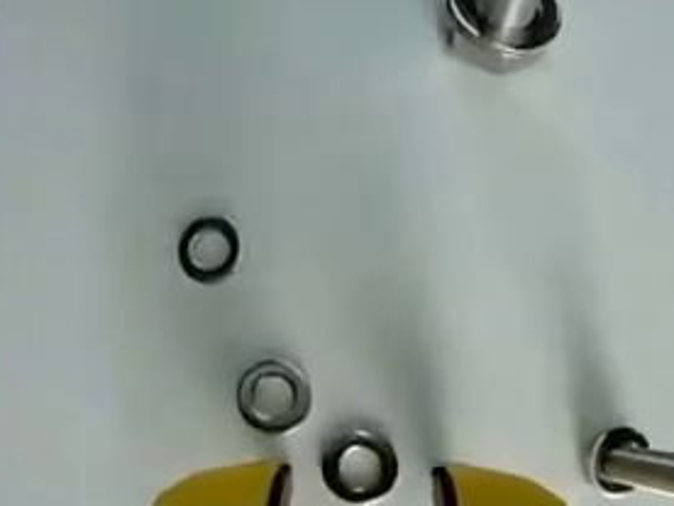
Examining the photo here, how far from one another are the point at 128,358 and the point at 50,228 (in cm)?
5.1

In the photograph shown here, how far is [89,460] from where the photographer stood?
5.03 inches

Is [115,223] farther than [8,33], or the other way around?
[8,33]

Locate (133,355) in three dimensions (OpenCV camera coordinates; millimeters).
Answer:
(-57, 29, 135)

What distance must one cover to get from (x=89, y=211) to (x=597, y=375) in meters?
0.157

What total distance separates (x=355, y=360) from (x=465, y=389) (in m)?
0.030

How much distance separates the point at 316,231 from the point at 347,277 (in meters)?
0.016

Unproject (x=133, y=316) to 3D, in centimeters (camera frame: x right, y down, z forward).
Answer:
(-5.8, 1.8, 13.8)

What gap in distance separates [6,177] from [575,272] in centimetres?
18.7

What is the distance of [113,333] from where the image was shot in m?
0.137

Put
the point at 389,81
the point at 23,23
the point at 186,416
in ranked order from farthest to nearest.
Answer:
the point at 23,23
the point at 389,81
the point at 186,416

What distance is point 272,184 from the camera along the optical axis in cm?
14.7

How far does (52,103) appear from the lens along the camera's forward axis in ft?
0.529

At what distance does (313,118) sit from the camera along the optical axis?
0.152 m

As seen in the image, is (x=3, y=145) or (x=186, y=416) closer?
(x=186, y=416)

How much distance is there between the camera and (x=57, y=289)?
5.59 inches

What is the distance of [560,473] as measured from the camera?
0.121 meters

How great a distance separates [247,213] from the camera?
145 mm

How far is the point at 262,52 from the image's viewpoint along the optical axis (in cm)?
16.0

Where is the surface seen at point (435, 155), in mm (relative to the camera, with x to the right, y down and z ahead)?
(29, -28, 147)

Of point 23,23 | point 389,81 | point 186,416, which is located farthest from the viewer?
point 23,23

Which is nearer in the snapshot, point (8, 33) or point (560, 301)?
point (560, 301)

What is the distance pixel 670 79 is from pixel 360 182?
122 millimetres
